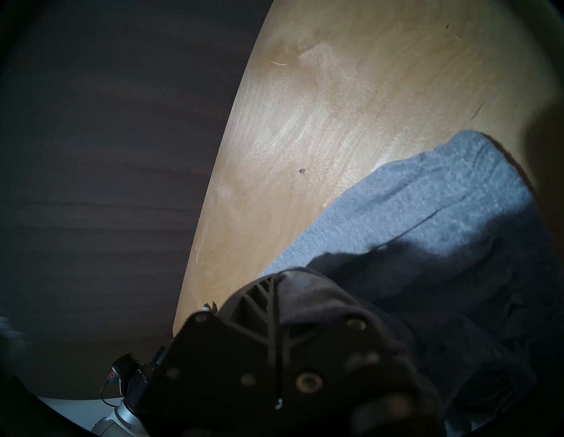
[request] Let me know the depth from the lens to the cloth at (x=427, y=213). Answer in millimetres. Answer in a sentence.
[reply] Relative to the camera, the cloth at (x=427, y=213) sits at a depth of 81 mm.
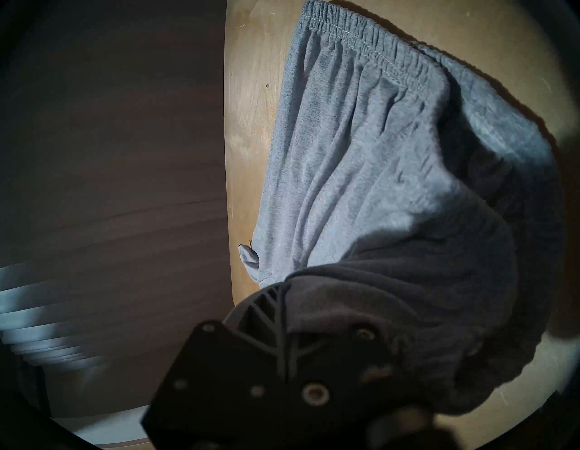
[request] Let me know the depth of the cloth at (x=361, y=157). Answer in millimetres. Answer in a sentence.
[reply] Relative to the camera, the cloth at (x=361, y=157) sits at a depth of 133 mm.
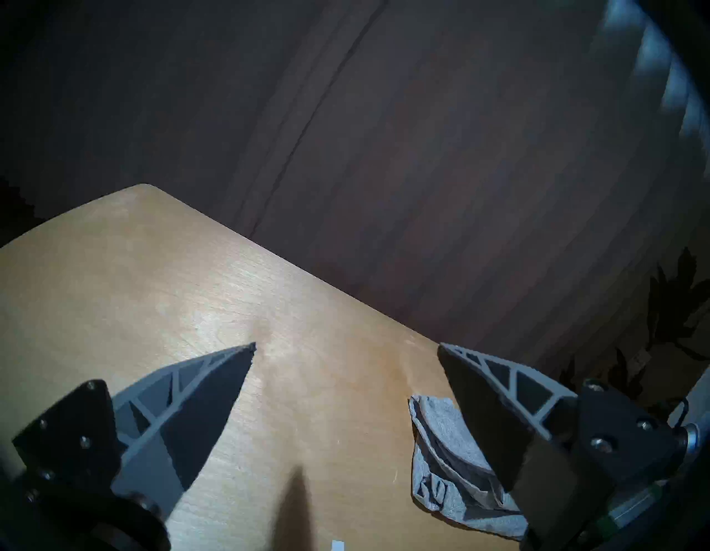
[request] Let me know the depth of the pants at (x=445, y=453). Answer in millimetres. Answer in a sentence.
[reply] Relative to the camera, the pants at (x=445, y=453) sits at a depth of 262 mm.
